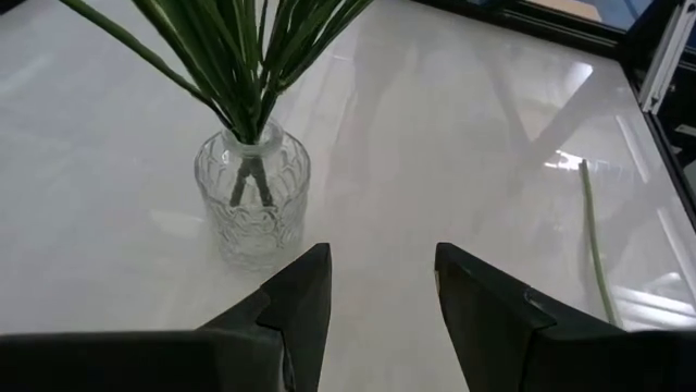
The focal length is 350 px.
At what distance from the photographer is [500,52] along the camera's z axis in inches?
20.45

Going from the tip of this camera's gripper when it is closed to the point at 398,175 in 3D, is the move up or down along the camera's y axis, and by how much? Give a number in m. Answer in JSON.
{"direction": "up", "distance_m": 0.042}

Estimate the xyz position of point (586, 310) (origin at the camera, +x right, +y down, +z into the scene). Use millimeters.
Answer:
(197, 93, 291)

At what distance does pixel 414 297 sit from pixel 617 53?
56.3cm

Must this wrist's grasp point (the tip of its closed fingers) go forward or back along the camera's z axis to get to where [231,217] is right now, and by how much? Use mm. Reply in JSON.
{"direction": "forward", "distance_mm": 85}

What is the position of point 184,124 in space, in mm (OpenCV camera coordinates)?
(-160, -72, 336)

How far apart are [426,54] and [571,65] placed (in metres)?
0.244

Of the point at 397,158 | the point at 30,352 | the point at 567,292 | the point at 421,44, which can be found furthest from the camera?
the point at 421,44

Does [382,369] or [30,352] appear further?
[382,369]

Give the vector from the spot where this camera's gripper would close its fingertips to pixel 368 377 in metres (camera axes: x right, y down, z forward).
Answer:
(0.001, 0.100, 0.125)

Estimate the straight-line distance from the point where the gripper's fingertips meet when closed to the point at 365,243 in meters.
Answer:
0.185

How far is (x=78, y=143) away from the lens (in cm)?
30.3

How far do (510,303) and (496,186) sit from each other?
12.35 inches

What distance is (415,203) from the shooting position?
1.074 feet

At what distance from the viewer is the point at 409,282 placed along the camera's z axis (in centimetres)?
28.0

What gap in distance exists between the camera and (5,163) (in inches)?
10.98

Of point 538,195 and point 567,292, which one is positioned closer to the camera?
point 567,292

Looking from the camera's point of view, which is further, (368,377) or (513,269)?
(513,269)

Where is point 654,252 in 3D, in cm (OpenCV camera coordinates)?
(29.7, 5.1, 34.1)

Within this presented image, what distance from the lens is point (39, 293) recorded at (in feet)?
0.751

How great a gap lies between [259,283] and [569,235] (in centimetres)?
28.8

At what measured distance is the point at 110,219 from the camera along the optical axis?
268 millimetres

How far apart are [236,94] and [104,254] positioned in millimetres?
190

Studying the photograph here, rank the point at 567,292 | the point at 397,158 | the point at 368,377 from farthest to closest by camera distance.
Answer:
1. the point at 397,158
2. the point at 567,292
3. the point at 368,377

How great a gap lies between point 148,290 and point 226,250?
60mm

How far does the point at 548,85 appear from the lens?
1.602ft

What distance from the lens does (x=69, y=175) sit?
28.3 centimetres
